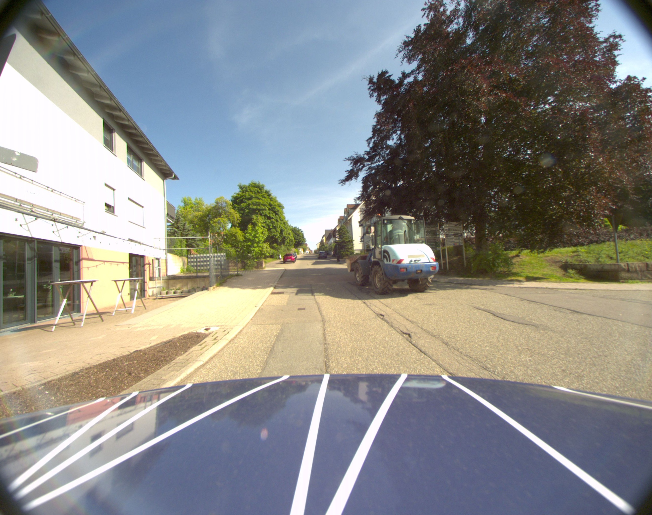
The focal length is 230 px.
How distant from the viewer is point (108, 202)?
10254 mm

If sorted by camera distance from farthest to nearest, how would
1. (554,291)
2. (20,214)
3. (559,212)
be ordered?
(559,212), (554,291), (20,214)

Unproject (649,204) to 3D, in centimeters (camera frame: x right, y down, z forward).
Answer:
(4762, -820, 3381)

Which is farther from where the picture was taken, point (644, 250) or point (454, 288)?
point (644, 250)

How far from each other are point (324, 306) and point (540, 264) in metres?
12.1

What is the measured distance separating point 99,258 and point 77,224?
5.65 feet

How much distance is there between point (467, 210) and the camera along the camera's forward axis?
31.2 feet

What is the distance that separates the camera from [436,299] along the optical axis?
7484 mm

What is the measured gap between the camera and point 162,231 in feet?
52.5

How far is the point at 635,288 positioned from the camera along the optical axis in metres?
8.45

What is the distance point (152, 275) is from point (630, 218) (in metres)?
61.1

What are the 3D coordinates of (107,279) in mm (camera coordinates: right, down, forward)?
(-9385, 814, 9753)

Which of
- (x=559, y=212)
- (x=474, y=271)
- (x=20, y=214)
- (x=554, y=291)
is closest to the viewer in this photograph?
(x=20, y=214)

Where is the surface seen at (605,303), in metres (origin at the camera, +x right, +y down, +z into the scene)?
(7.76, 1.22, 6.39)

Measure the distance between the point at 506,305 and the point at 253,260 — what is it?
791 inches

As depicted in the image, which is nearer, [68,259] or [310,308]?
[310,308]

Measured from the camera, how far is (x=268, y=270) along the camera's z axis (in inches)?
833

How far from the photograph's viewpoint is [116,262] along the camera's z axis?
1044 centimetres

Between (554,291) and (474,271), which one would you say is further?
(474,271)

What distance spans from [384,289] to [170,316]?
6.18 m

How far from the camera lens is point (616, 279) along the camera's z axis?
8.96m

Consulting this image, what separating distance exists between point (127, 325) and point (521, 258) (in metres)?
17.7

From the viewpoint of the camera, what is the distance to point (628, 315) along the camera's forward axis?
5266mm
